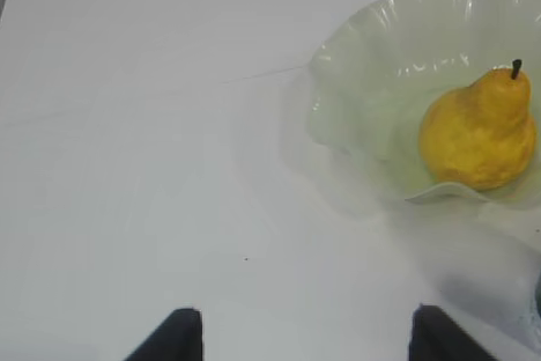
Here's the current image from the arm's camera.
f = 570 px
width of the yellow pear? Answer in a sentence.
The real width of the yellow pear is roughly 2.7 in.
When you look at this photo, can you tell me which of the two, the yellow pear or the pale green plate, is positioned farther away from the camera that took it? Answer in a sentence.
Comparing the yellow pear with the pale green plate, the object at greater depth is the pale green plate.
